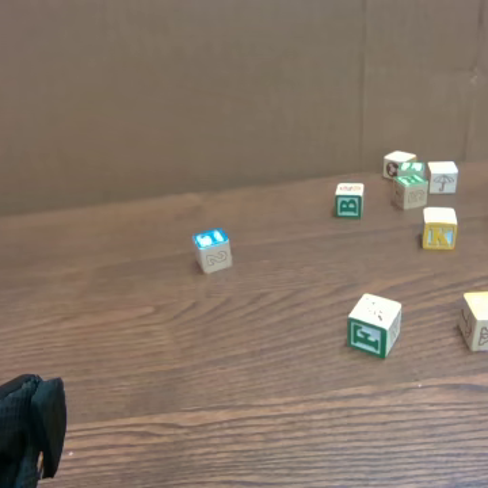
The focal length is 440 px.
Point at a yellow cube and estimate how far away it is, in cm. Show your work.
Position in the image: (439, 217)
Endpoints: (440, 208), (440, 248)
Apparent size = 248 - 208 = 40 px
Physical size: about 4.0 cm
Distance = focal length * physical size / apparent size = 440 * 4.0 / 40 = 44.0 cm
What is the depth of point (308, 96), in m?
0.58
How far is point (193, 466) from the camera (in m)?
0.26
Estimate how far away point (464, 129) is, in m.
0.60
